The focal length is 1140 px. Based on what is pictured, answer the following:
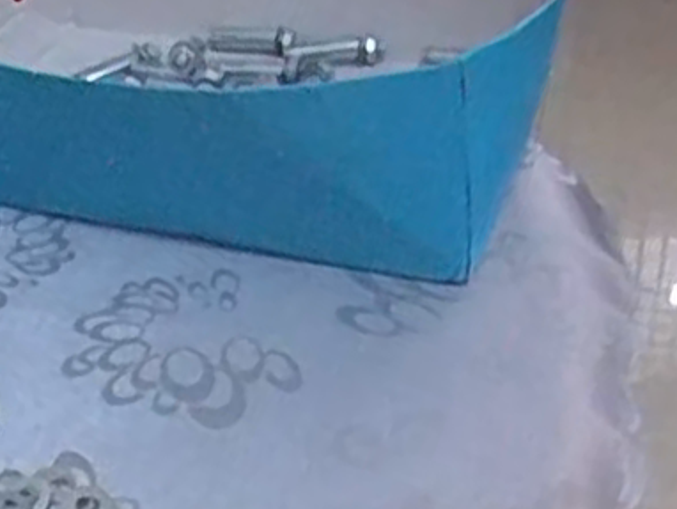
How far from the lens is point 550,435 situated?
413 mm

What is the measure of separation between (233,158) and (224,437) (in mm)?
111

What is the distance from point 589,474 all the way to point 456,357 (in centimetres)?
6.6

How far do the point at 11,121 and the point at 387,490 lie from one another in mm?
226

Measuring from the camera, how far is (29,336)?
449 mm

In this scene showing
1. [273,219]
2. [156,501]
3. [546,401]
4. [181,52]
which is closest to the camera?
[156,501]

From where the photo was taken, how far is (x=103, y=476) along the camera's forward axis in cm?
38.9

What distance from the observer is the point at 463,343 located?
0.45 m

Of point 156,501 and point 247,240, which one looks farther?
point 247,240

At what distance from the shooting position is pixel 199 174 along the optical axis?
463 mm

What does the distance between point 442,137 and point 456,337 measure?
0.08 metres

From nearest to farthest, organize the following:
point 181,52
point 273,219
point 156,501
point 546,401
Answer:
1. point 156,501
2. point 546,401
3. point 273,219
4. point 181,52

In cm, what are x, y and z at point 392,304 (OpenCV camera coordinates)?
(2.1, 2.0, 46.2)

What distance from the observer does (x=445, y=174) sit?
452 millimetres

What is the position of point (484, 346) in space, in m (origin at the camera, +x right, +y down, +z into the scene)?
(0.055, 0.035, 0.446)

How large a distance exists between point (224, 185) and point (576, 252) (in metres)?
0.15

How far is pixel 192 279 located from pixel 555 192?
0.565 ft

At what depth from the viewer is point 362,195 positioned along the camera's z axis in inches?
17.83

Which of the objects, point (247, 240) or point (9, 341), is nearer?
point (9, 341)

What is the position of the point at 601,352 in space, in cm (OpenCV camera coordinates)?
(9.8, 3.6, 44.7)

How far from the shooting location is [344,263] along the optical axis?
480 mm

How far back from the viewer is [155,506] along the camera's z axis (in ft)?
1.24

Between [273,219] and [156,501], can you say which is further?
[273,219]
